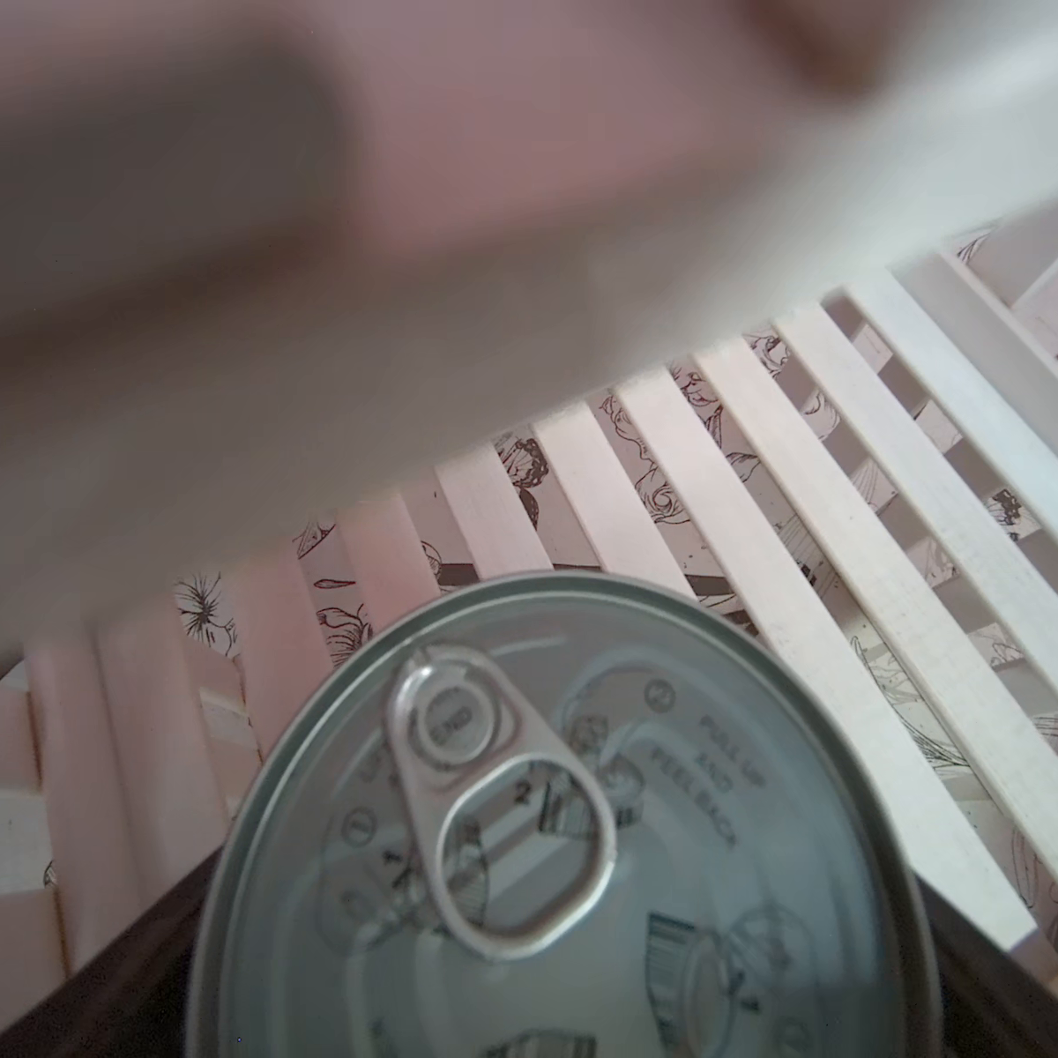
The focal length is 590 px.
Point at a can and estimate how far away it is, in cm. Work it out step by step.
Location: (562, 846)
Edges: (238, 815), (883, 815)
Apparent size = 883 - 238 = 645 px
Actual size ≈ 7.0 cm
Distance = focal length · actual size / apparent size = 590 · 7.0 / 645 = 6.4 cm
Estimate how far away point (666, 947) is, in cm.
6.0
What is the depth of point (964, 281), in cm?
18.7
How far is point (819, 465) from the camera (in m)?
0.178
